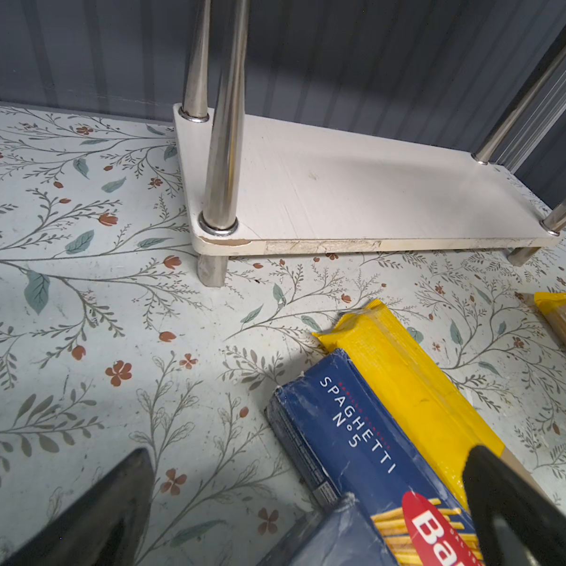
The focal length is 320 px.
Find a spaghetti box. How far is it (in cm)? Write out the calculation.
Position in the image: (347, 445)
Edge pixels: (320, 503), (406, 437)
Apparent size = √((406 - 320)² + (503 - 437)²) = 108 px
Real size ≈ 7.2 cm
Distance = focal length · real size / apparent size = 320 · 7.2 / 108 = 21.3 cm
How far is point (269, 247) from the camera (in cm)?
26.3
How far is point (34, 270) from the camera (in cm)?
24.9
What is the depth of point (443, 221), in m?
0.365
